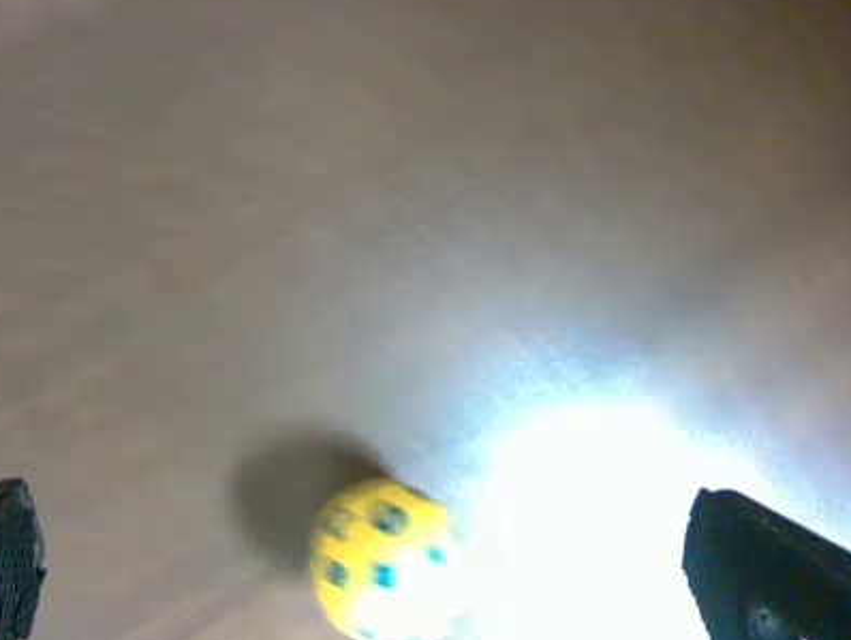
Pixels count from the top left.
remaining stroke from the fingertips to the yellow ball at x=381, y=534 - 13.3cm
